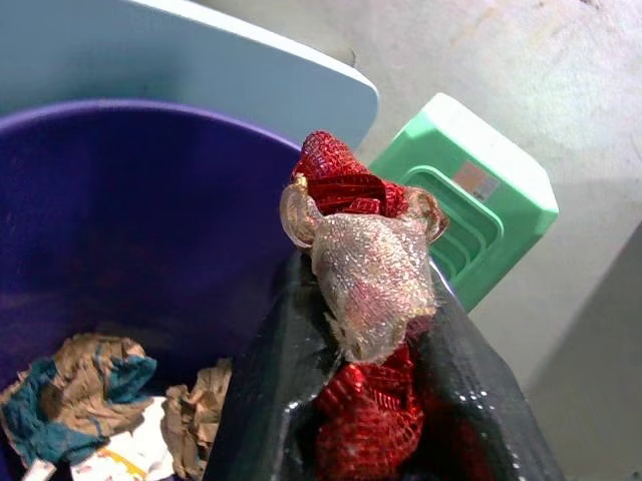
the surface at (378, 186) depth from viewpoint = 7.6 centimeters
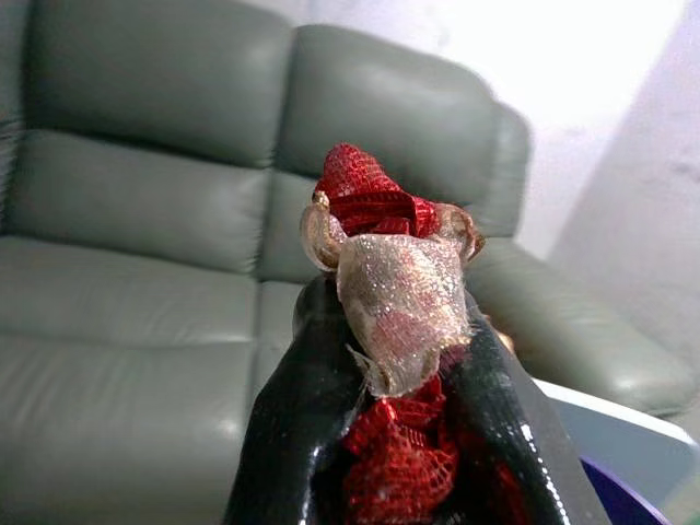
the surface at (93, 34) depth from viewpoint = 84.3 centimeters
